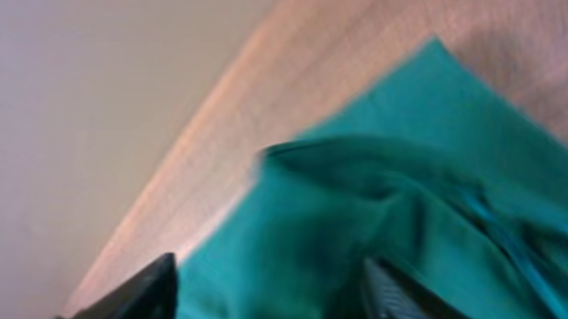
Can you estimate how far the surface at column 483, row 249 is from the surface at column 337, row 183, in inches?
3.5
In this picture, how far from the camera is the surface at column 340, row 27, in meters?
0.229
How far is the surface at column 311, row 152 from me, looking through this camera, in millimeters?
218
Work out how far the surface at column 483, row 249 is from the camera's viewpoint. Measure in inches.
5.5
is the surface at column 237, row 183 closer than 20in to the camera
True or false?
True.
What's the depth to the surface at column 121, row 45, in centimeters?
28.3
